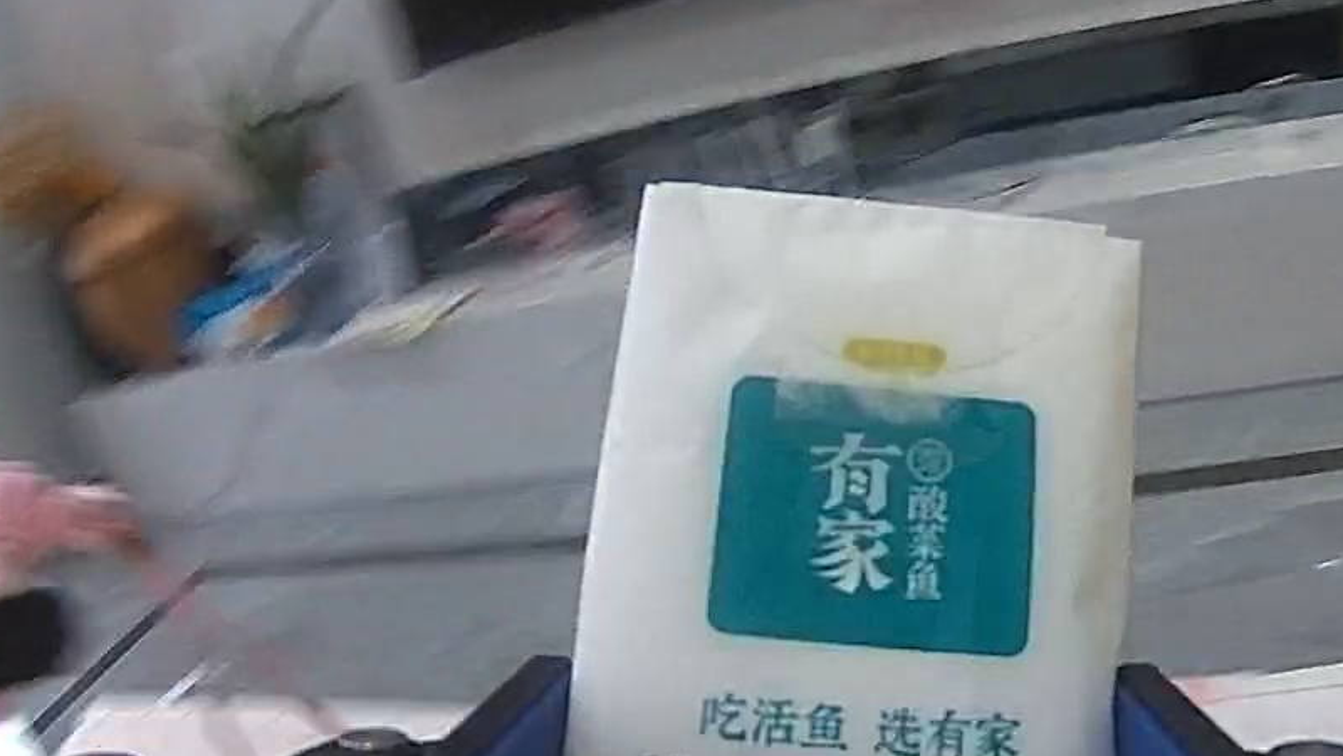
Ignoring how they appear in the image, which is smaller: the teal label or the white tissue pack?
The teal label.
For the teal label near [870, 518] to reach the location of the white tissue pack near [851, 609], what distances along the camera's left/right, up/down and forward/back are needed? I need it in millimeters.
Left 2 millimetres; down 10 millimetres; back 3 millimetres.
